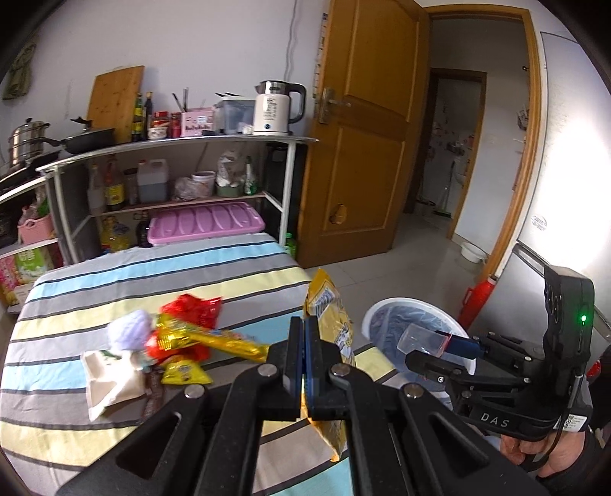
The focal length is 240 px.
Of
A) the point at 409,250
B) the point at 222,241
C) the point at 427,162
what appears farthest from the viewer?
the point at 427,162

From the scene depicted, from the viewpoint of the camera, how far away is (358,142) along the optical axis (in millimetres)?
1093

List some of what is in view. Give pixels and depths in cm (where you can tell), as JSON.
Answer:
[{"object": "wooden door", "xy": [362, 134], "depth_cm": 107.3}, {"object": "kitchen shelf", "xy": [184, 145]}, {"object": "striped cloth", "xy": [115, 283], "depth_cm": 31.5}, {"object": "white trash bin", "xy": [382, 309], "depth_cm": 44.8}, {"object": "yellow snack bag", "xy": [333, 323]}, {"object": "lilac crumpled ball", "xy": [127, 329], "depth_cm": 18.8}]

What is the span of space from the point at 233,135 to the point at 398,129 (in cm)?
97.0

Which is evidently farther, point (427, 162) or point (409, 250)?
point (427, 162)

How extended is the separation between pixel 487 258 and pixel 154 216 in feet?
8.762

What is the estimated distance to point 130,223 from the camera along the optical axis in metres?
1.010

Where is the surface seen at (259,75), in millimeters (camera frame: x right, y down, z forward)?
(-241, -1050, 1001)

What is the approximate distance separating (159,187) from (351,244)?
3.809 feet

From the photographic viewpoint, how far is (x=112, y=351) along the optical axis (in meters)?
0.182

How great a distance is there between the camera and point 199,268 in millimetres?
396

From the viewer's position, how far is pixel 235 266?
0.415 meters

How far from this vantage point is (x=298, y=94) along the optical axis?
805mm

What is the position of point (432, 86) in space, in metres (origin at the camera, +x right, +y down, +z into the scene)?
(1.599, -2.161, 1.946)

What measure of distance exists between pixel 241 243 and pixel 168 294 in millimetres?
202

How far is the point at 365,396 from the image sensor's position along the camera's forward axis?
0.206 ft

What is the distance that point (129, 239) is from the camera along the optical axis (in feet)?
3.334

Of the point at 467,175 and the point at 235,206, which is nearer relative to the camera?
the point at 235,206
